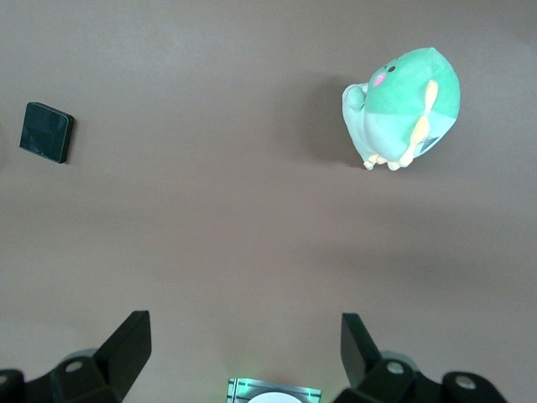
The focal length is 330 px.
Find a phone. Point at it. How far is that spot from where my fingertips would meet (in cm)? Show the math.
Where the fingertips would meet: pixel (249, 321), depth ≈ 16.4 cm
Phone: pixel (47, 133), depth ≈ 54.0 cm
Ahead = object depth − fingertip depth = 54.0 − 16.4 = 37.6 cm
Right of the fingertips ≈ -36.4 cm
Down from the fingertips ≈ -17.7 cm
Total distance = √(ahead² + right² + down²) = √(37.6² + (-36.4)² + (-17.7)²) = 55.2 cm
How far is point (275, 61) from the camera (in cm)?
50.8
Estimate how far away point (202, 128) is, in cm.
54.0
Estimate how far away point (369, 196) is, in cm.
55.5
